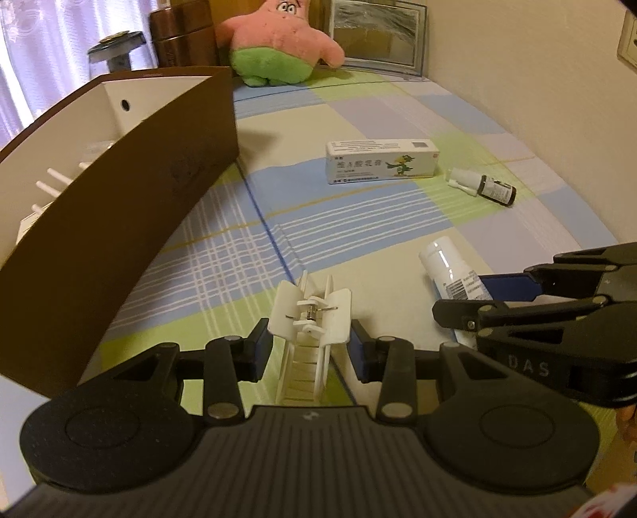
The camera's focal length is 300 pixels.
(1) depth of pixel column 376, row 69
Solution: 53.2 centimeters
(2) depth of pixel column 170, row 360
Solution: 8.0 centimeters
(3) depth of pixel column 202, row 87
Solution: 23.2 centimeters
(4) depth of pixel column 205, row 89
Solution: 23.7 centimeters
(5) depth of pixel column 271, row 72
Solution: 44.2 centimeters
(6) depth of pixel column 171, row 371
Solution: 7.7 centimeters
